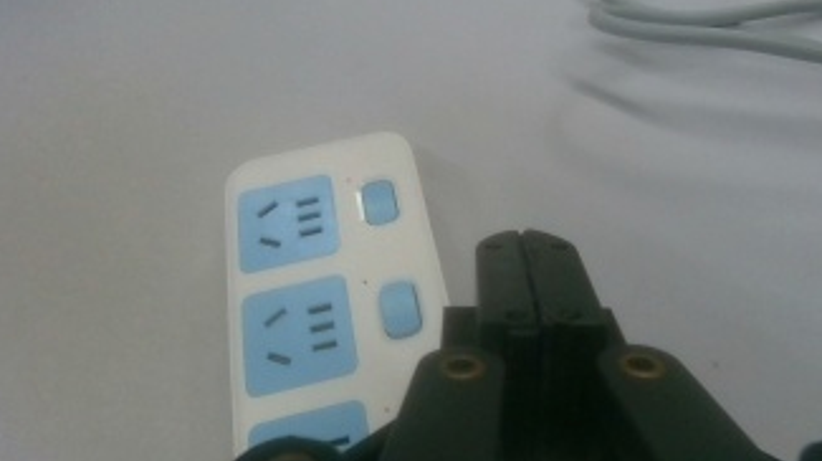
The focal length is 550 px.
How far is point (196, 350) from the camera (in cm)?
20.1
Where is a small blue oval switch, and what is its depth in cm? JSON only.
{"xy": [400, 310], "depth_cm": 17.4}
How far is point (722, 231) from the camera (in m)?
0.22
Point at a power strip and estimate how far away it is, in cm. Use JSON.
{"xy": [337, 292], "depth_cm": 17.8}
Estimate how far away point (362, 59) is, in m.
0.27
